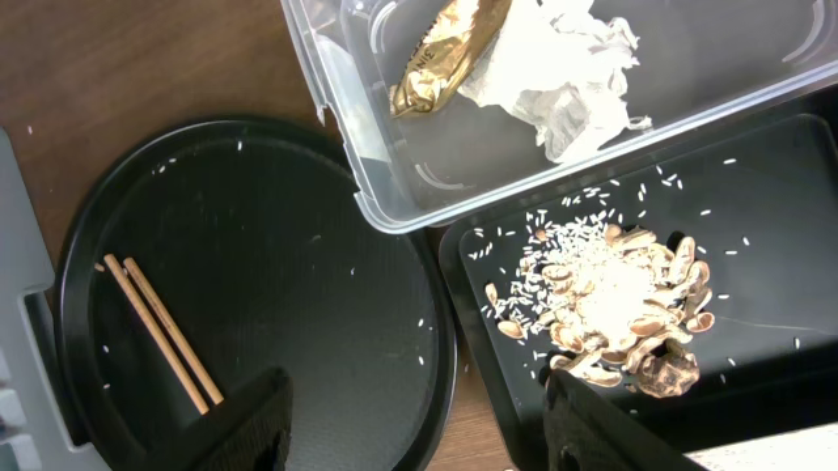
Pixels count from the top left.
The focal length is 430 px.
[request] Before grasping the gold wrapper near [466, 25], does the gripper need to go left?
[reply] nope
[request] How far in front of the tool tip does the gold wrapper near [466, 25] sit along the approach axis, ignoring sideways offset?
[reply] around 24.6cm
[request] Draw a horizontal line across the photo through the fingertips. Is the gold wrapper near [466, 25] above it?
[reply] yep
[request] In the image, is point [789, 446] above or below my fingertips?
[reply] below
